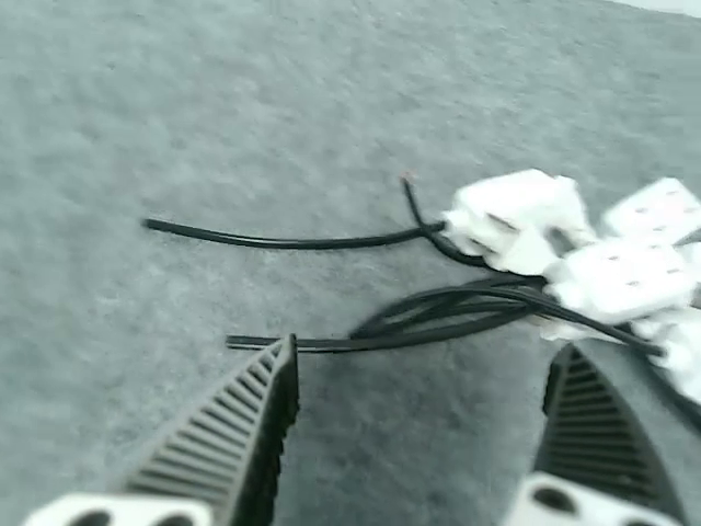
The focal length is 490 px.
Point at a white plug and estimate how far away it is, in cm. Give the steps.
Position in the image: (615, 279)
Opposite edges: (555, 296), (684, 263)
Size in the image = √((684 - 555)² + (296 - 263)²) = 133 px
Actual size ≈ 5.0 cm
Distance = focal length × actual size / size in the image = 490 × 5.0 / 133 = 18.4 cm
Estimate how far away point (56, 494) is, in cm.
13.6
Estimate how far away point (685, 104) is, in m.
0.261
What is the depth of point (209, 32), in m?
0.231
